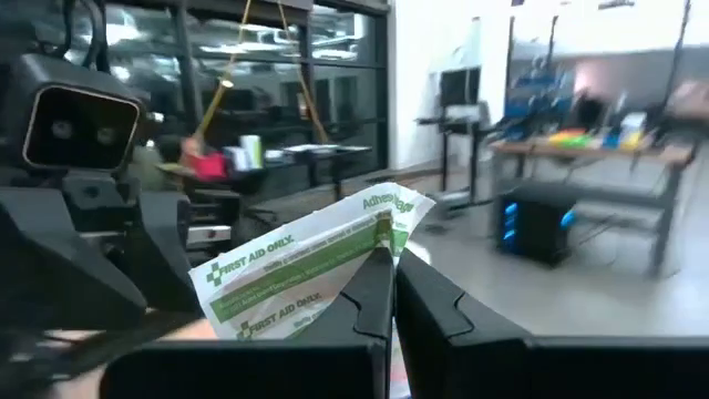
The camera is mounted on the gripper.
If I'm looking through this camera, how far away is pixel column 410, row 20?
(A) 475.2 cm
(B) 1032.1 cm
A

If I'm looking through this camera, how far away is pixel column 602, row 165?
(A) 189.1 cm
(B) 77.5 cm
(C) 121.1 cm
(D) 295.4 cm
D

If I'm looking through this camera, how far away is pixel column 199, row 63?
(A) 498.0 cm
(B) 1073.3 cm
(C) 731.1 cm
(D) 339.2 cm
D

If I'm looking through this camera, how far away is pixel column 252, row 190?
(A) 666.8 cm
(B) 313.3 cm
B

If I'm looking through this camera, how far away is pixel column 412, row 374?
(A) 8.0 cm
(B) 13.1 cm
A

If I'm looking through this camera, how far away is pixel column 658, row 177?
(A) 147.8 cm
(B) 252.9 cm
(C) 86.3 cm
B

